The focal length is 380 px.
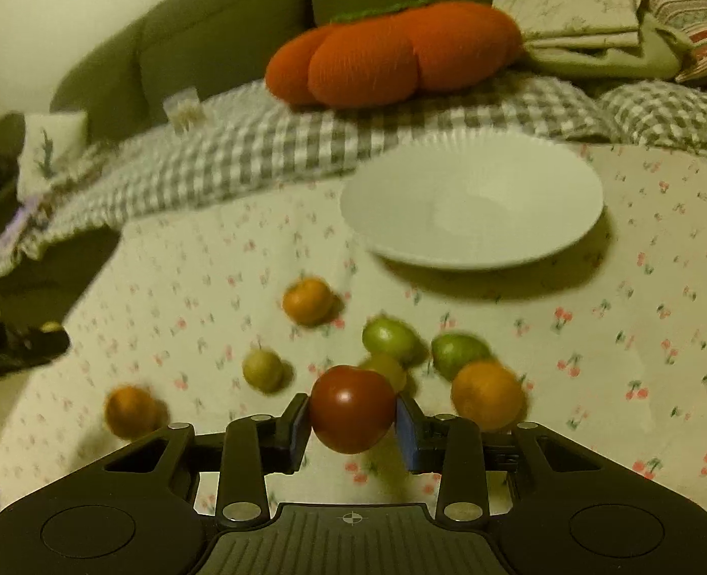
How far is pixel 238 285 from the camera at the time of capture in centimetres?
33.1

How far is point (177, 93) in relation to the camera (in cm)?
92.2

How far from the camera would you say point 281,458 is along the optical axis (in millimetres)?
93

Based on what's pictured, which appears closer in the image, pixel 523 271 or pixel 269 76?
pixel 523 271

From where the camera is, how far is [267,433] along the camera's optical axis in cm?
9.7

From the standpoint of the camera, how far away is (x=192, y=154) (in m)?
0.489

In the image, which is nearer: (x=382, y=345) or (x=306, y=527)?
(x=306, y=527)

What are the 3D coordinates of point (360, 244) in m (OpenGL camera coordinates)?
(0.006, 0.036, -0.321)

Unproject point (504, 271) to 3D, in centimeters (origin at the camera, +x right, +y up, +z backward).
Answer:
(10.8, 1.3, -25.5)

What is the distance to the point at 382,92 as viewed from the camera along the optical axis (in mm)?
381

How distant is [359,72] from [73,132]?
1138 millimetres

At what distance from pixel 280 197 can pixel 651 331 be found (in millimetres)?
392

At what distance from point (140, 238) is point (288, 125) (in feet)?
0.868

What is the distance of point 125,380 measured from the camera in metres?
0.283

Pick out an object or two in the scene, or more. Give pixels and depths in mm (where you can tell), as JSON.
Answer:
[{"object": "green fruit", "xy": [387, 368]}, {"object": "red tomato", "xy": [352, 409], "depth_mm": 125}, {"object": "pale round fruit", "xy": [263, 369], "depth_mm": 227}]

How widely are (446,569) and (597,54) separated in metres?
0.638

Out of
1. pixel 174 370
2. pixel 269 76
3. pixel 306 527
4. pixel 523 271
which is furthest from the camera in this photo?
pixel 269 76

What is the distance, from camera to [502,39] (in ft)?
1.175
